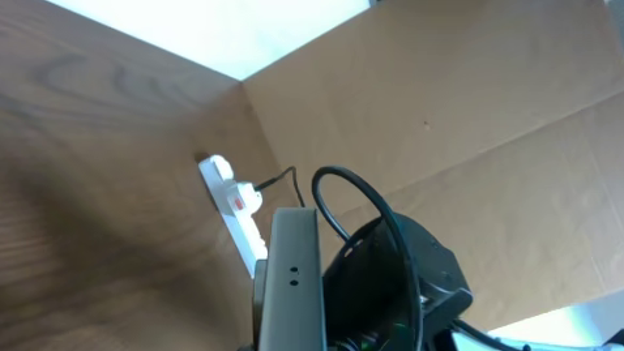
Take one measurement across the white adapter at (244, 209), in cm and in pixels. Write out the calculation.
Real size ≈ 6.7 cm
Edges: (224, 220), (262, 201)
Apparent size = √((262 - 224)² + (220 - 201)²) = 42 px
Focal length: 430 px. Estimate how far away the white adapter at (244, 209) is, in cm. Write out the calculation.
Distance = focal length × real size / apparent size = 430 × 6.7 / 42 = 68.6 cm
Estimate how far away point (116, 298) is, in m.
0.398
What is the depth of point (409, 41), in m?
0.955
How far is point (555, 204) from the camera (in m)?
0.929
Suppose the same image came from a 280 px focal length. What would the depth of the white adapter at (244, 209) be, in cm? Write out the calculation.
Distance = focal length × real size / apparent size = 280 × 6.7 / 42 = 44.7 cm
